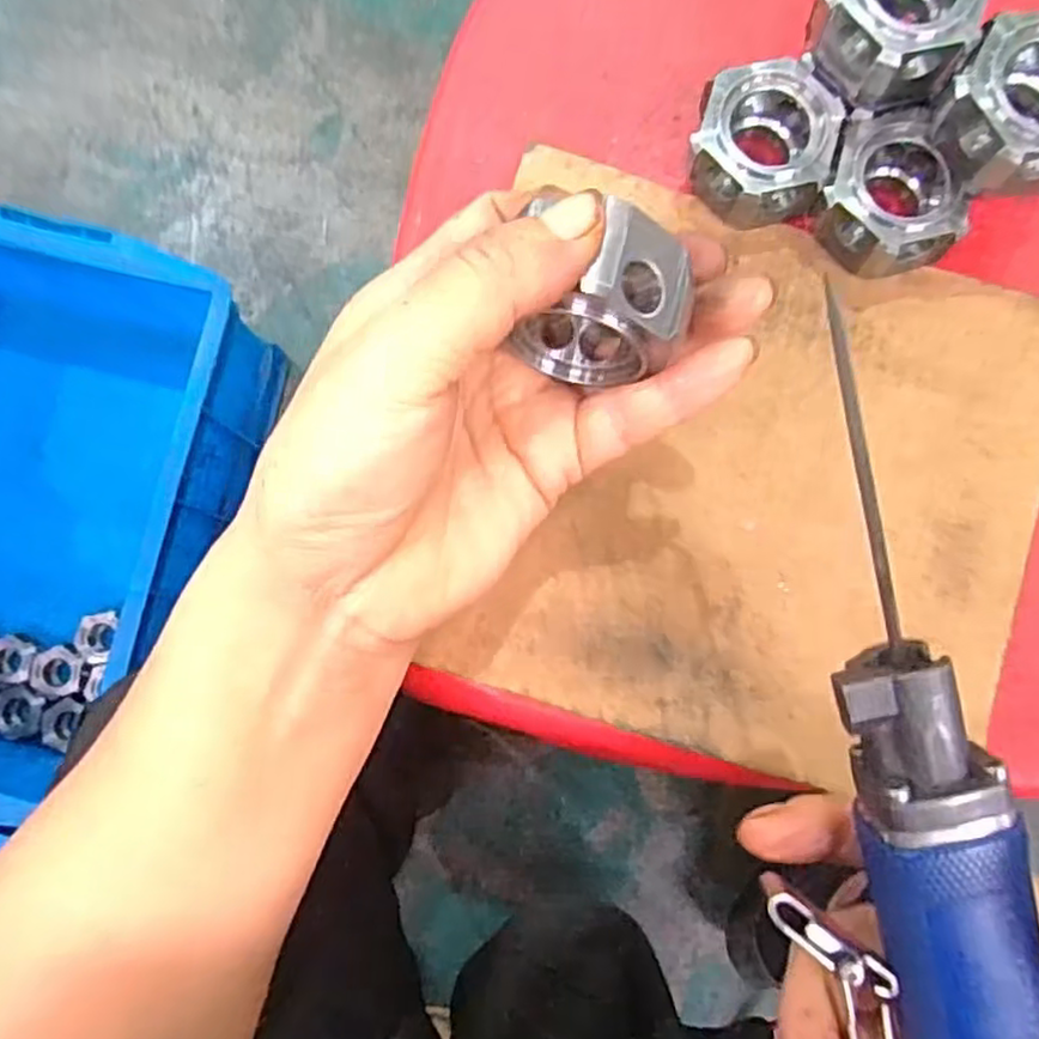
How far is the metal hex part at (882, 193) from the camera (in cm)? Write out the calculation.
Opposite edges: (891, 112), (891, 276)
Physical size ≈ 5.4 cm
Apparent size = 276 - 112 = 164 px
Focal length ≈ 810 px
Distance from the camera = focal length * physical size / apparent size = 810 * 5.4 / 164 = 26.7 cm
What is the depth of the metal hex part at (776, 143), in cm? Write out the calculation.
Opposite edges: (768, 60), (767, 225)
Physical size ≈ 5.5 cm
Apparent size = sqrt((768 - 767)^2 + (225 - 60)^2) = 165 px
Distance from the camera = focal length * physical size / apparent size = 810 * 5.5 / 165 = 27.0 cm
